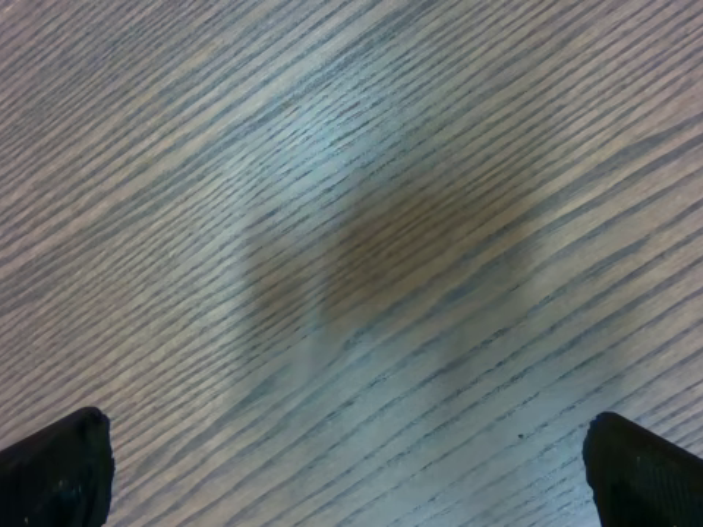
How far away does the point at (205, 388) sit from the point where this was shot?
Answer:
Roughly 0.198 m.
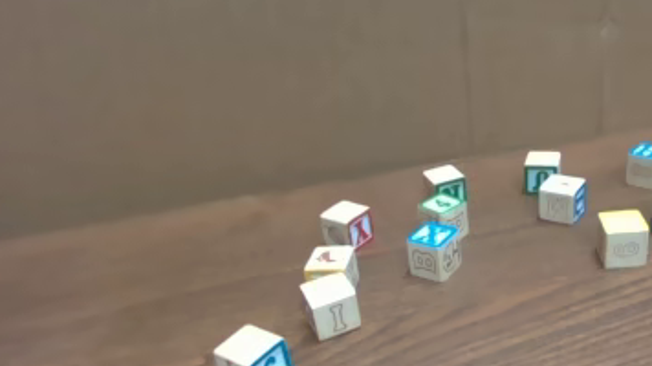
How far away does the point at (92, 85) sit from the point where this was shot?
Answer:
Roughly 0.614 m.
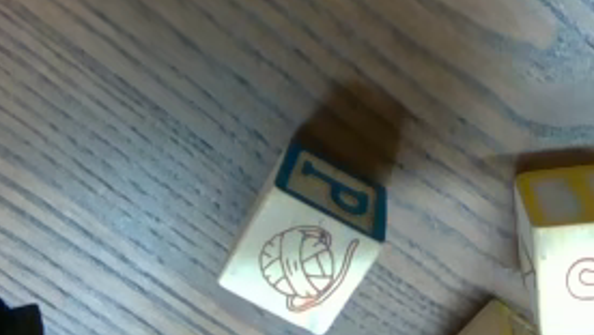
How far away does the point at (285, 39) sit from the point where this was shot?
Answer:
Roughly 0.178 m.
